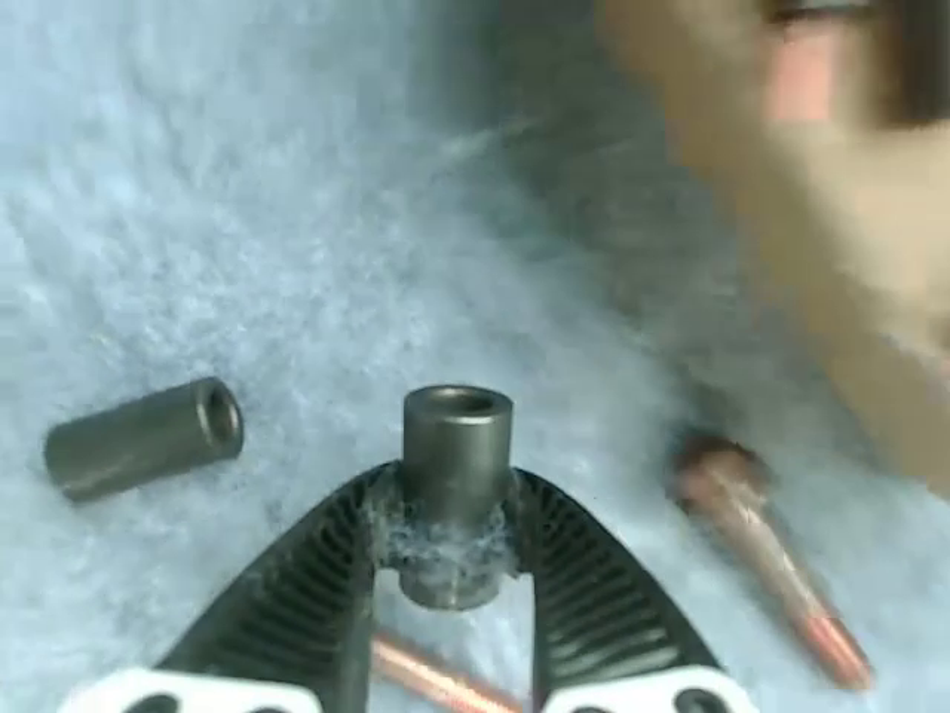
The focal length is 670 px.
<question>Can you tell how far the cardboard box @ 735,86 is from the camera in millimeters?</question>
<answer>96 mm</answer>
